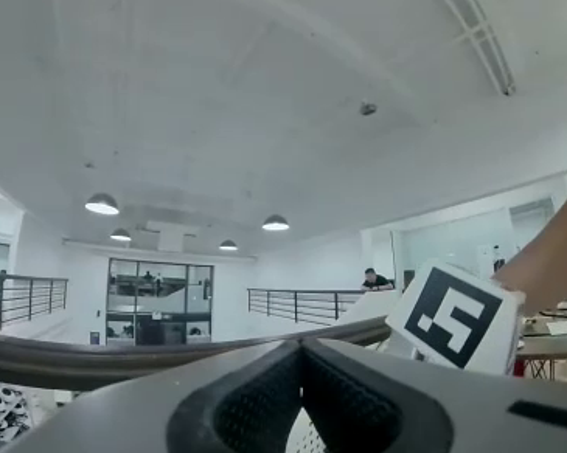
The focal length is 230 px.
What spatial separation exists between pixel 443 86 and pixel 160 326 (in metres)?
8.600

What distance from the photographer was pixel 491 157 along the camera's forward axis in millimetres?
2469

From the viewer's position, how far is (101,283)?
5.725m

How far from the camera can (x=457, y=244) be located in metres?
4.263

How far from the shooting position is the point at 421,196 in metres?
3.316

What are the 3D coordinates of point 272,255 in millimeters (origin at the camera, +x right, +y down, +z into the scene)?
(-309, 817, 6590)

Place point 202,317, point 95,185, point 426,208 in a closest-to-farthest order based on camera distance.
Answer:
1. point 426,208
2. point 95,185
3. point 202,317

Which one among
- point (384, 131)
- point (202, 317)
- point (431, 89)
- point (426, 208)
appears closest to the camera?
point (431, 89)

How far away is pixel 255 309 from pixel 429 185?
17.852 ft

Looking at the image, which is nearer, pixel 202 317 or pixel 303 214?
pixel 303 214

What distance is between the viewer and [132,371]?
13.32 inches

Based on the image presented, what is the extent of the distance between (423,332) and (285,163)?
4.771 m

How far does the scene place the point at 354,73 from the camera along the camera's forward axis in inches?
101.91

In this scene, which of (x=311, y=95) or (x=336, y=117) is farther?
(x=336, y=117)

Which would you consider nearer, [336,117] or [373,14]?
[373,14]

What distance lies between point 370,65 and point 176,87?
8.344 feet

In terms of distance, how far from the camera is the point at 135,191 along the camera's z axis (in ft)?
16.998

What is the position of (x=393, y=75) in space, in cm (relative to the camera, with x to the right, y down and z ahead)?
(141.5, -196.0, 252.1)

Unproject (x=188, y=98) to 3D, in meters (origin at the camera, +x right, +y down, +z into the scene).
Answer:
(-1.377, -1.839, 2.999)

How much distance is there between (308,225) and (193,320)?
4.518m

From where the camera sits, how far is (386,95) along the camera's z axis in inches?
109.02

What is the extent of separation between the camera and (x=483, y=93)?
2468 millimetres

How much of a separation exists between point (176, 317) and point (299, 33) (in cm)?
733.9
